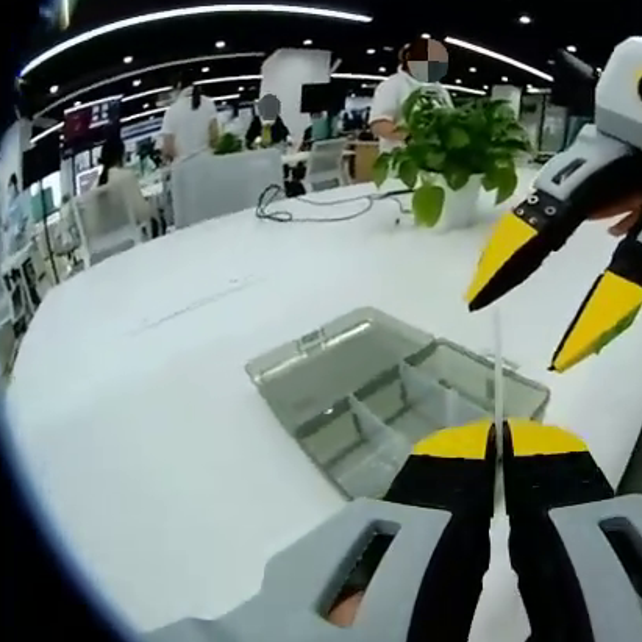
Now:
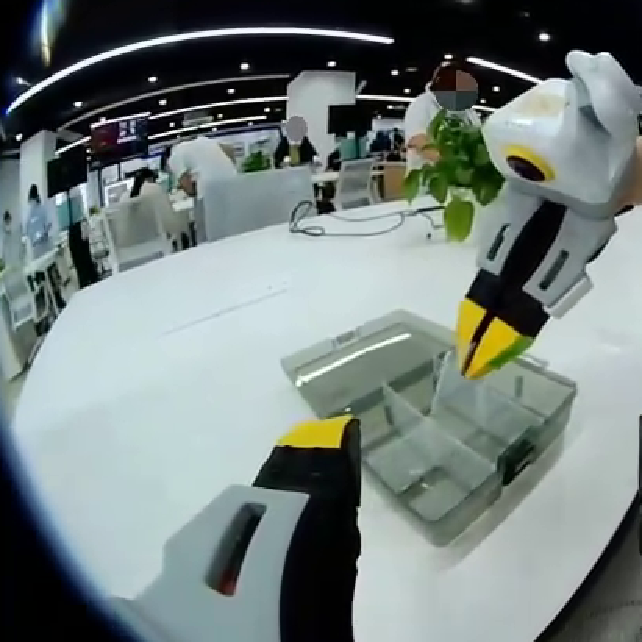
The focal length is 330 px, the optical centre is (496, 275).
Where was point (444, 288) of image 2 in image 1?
[410, 280]
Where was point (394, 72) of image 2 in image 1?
[370, 51]
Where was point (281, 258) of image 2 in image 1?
[248, 246]
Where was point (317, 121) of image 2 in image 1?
[291, 100]
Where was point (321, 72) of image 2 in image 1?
[296, 50]
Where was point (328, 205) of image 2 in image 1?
[299, 186]
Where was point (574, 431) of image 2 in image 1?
hidden
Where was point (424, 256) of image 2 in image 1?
[391, 244]
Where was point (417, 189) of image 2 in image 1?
[387, 173]
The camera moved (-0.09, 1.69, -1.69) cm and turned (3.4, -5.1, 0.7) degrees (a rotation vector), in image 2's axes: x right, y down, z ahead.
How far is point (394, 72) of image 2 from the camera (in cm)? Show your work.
Match in image 1: (370, 51)
Lens distortion: too large to triangulate
Depth ≈ 499.4 cm
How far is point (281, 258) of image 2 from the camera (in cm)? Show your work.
Match in image 1: (248, 246)
Lens distortion: too large to triangulate
Depth ≈ 63.5 cm
